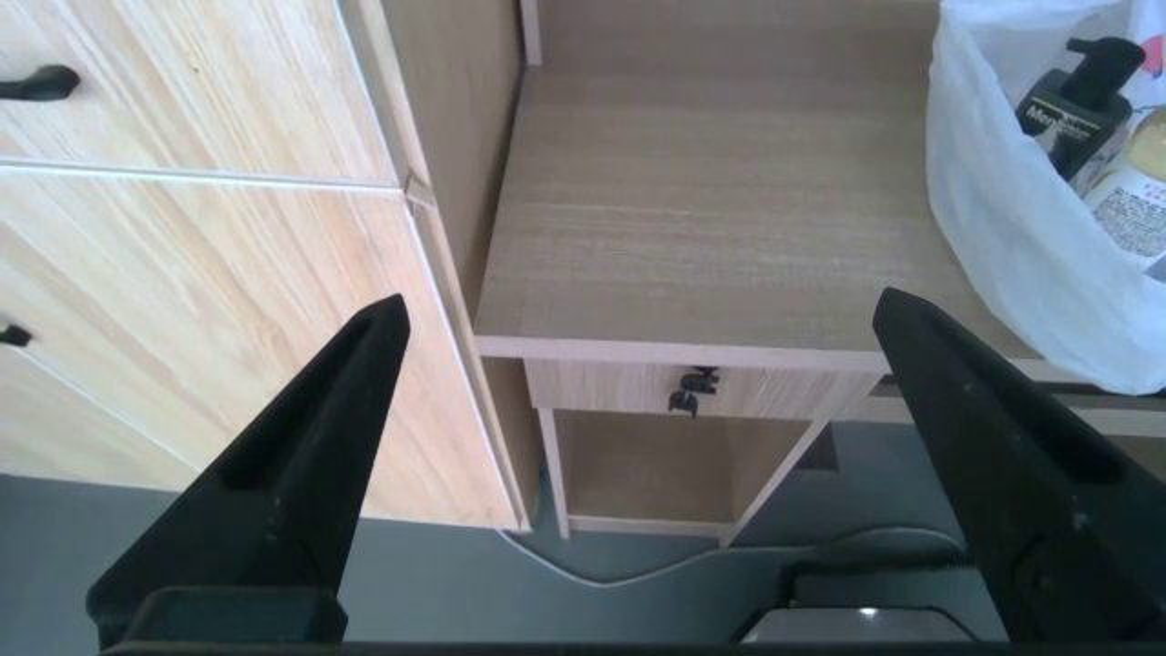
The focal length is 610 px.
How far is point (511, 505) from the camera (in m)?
0.874
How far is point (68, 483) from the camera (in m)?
1.166
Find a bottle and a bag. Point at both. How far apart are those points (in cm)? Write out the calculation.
Bottle: at (1075, 110), depth ≈ 42.7 cm
Bag: at (1066, 292), depth ≈ 37.0 cm
Offset across the image ≈ 14.5 cm
Depth offset = 42.7 − 37.0 = 5.7 cm
Distance = √(offset across the image² + depth offset²) = √(14.5² + 5.7²) = 15.6 cm
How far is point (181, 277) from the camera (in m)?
0.462
